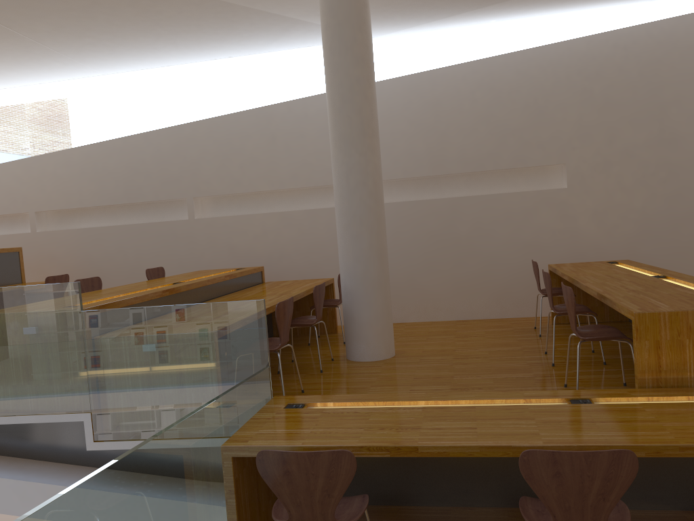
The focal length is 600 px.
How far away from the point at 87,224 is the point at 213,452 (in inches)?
236

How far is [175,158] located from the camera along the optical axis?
24.0 feet

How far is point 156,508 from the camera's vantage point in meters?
2.27

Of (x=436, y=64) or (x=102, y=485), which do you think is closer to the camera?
(x=102, y=485)

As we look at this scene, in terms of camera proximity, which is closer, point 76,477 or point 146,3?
point 76,477

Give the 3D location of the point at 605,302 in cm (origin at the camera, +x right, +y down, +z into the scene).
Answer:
(155, 25, 361)

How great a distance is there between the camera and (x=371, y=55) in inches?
199

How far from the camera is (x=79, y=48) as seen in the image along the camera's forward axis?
6550mm

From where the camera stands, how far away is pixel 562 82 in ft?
21.0

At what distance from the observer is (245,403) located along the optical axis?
3.04 m

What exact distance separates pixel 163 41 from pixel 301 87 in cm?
159

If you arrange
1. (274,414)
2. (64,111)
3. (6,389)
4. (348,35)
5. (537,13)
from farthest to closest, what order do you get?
(64,111) > (537,13) > (348,35) > (6,389) > (274,414)

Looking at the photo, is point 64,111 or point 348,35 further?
point 64,111

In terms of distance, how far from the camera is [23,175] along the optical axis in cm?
773

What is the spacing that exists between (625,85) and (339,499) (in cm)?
568

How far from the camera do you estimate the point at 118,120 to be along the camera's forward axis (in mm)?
7551

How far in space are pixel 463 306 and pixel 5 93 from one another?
6447 millimetres

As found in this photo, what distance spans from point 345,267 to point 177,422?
2.79m

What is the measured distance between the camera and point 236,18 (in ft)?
19.8

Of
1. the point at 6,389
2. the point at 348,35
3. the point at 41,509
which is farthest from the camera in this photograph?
the point at 348,35

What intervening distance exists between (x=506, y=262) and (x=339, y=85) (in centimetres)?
288

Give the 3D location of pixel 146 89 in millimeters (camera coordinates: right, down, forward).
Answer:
(-2492, -2122, 7454)

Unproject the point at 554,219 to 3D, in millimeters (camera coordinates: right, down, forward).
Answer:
(2242, -444, 6508)
